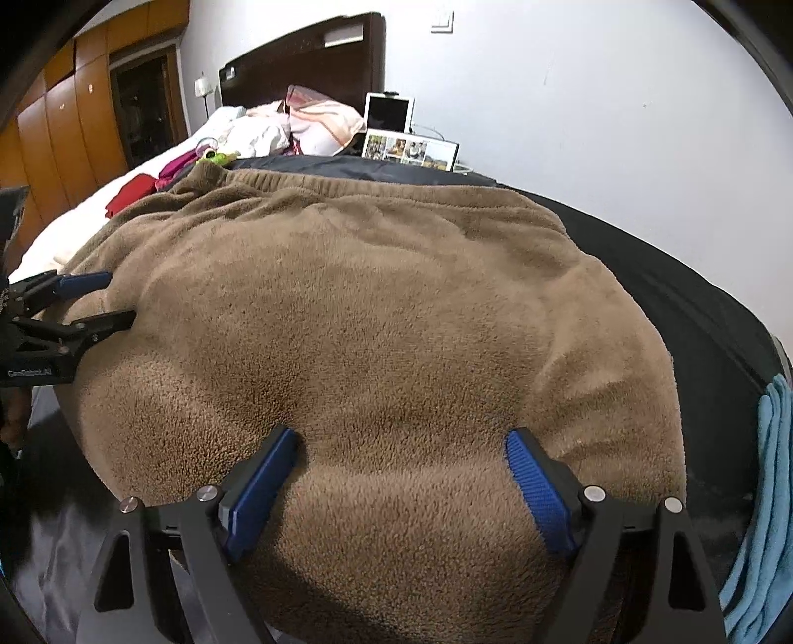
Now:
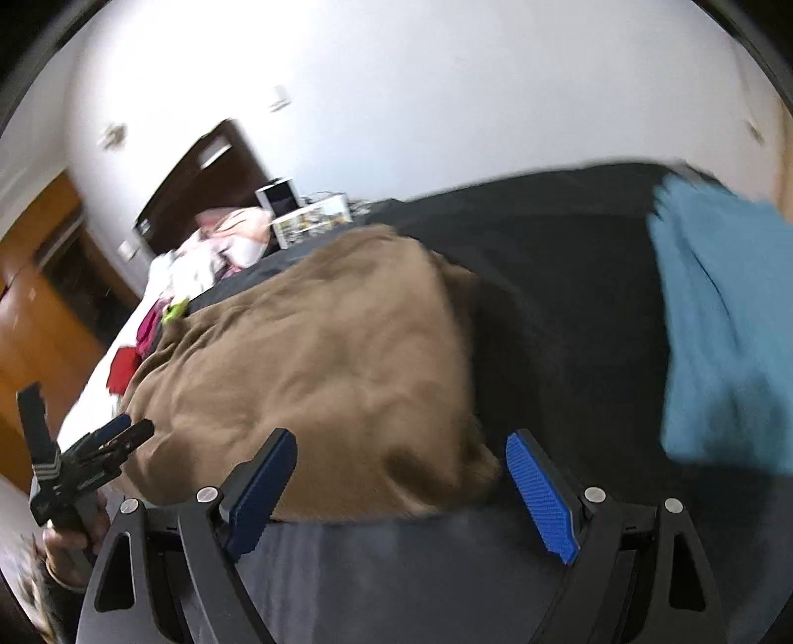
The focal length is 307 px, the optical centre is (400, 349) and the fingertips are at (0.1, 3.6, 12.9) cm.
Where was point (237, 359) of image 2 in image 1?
[280, 272]
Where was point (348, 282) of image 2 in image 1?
[503, 258]
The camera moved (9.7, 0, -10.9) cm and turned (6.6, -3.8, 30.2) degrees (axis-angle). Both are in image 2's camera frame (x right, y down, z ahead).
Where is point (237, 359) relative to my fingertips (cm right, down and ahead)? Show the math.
Match in image 1: (280, 272)
Lens distortion: too large to triangulate
Estimated depth ≈ 26.8 cm
Right of the camera ≈ -15.9 cm
Down from the camera ≈ 1.1 cm
Offset = (right, down, depth) - fingertips = (-15.9, 1.1, 26.8) - (0.1, 3.6, 12.9) = (-16.0, -2.5, 13.9) cm
Between the fingers? no
